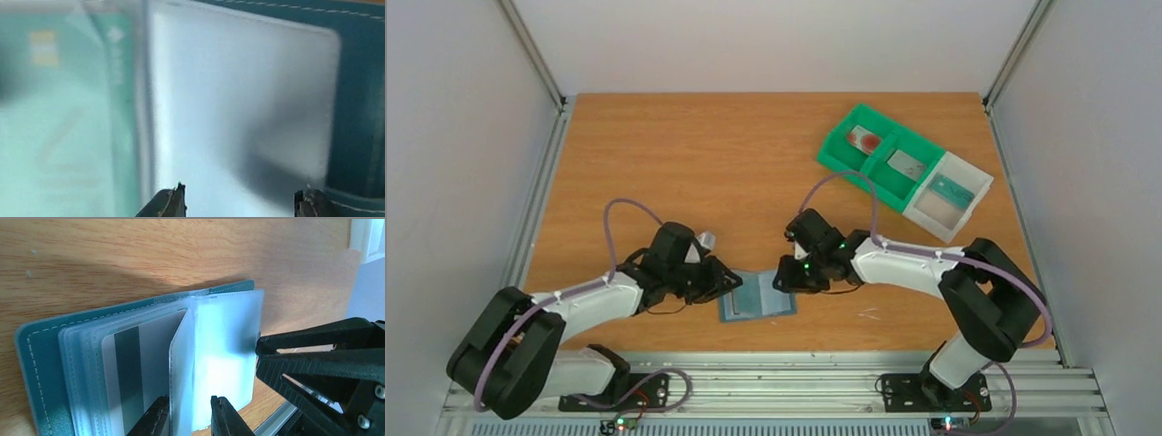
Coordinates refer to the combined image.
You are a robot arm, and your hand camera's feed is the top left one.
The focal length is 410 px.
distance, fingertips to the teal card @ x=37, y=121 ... 3 inches.
